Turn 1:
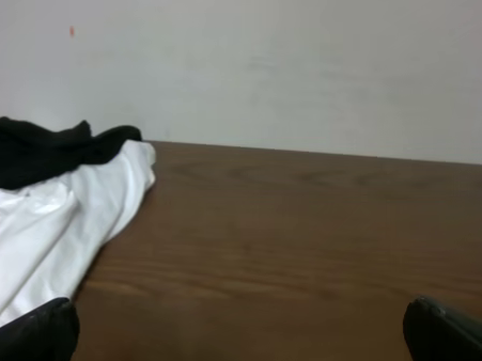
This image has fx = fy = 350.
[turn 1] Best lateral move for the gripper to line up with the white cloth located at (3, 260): left.
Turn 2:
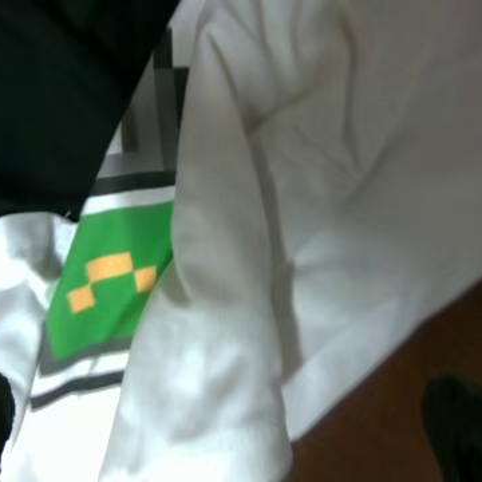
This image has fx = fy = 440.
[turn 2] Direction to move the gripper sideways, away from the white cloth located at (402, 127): left.
